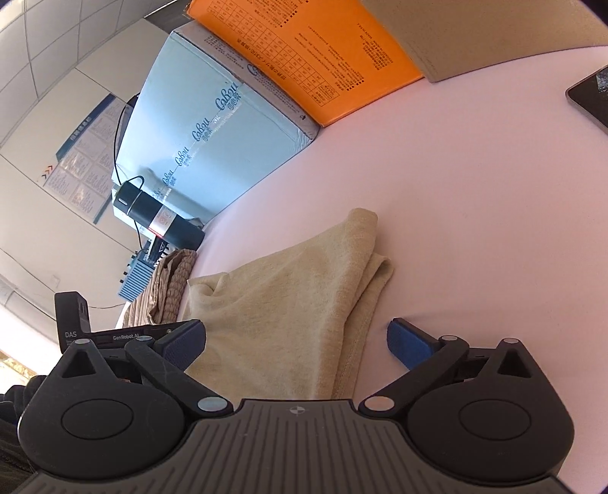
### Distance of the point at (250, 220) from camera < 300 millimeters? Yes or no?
no

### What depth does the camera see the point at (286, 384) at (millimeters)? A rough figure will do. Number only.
152

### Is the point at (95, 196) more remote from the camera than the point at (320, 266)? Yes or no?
yes

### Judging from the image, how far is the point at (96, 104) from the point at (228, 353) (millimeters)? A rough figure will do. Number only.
3093

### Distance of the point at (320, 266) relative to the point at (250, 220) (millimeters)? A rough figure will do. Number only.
255

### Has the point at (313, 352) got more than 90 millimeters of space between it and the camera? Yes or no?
yes

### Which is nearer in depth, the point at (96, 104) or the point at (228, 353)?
point at (228, 353)

